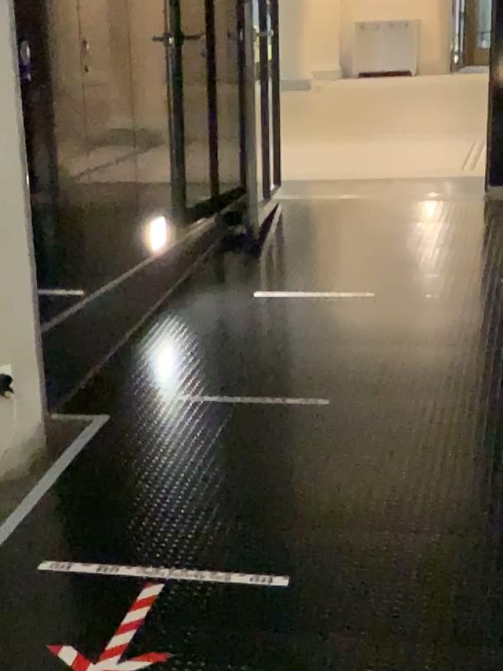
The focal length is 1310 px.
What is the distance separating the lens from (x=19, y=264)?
476 centimetres

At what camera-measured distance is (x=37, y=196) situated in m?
4.91

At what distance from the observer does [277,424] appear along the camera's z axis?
477 centimetres

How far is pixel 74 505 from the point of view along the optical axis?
166 inches

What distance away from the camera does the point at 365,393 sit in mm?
4992

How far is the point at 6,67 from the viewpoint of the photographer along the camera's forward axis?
182 inches

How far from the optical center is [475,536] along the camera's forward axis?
12.4 ft

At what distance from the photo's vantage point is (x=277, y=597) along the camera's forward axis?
11.2ft
